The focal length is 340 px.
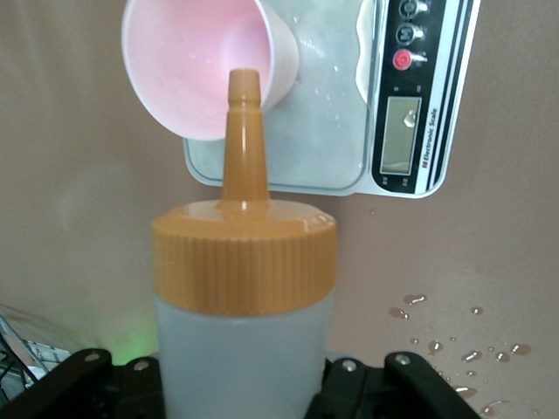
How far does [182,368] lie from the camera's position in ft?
0.27

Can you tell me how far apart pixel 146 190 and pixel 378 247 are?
237mm

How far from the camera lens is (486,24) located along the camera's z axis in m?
0.21

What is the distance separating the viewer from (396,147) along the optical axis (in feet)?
0.79

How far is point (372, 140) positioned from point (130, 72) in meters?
0.16

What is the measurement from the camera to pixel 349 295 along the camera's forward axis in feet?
1.09

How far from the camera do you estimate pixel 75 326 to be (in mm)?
497

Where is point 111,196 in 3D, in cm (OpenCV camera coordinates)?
(-18.5, -1.6, 36.6)

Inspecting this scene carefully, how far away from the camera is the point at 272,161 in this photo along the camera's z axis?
0.25 m

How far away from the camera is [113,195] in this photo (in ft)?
1.20

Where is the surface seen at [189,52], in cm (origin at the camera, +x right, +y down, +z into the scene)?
(-5.3, -9.2, 19.5)

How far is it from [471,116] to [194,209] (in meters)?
0.23

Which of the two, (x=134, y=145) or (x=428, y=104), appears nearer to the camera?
(x=428, y=104)

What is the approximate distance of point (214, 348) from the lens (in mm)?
77

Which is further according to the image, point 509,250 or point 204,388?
point 509,250

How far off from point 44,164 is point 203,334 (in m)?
0.40

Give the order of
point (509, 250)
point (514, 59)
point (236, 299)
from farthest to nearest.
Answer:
point (509, 250) > point (514, 59) > point (236, 299)
